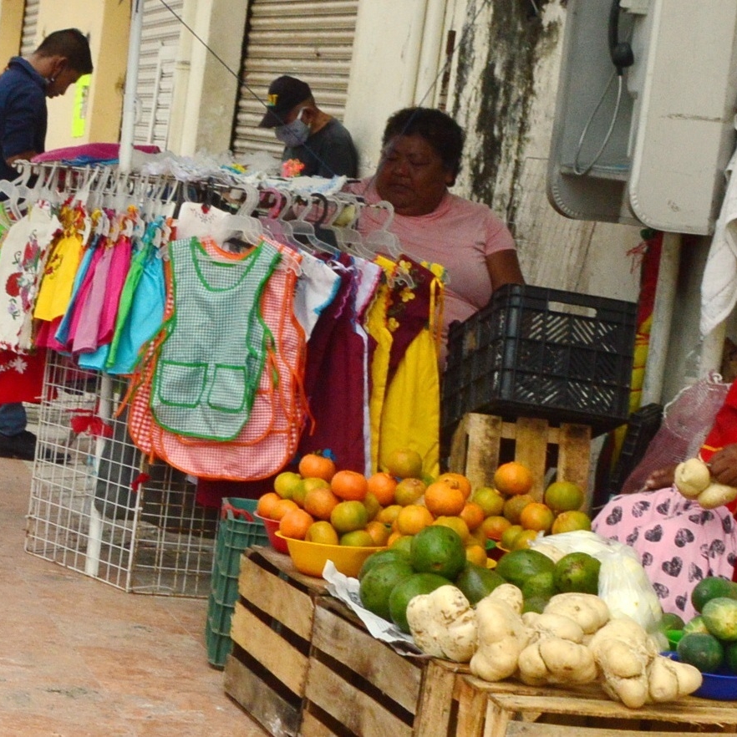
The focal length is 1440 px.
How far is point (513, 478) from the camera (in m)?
4.316
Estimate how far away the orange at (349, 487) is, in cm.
407.0
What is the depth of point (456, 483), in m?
4.047
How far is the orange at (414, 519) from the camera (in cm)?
393.6
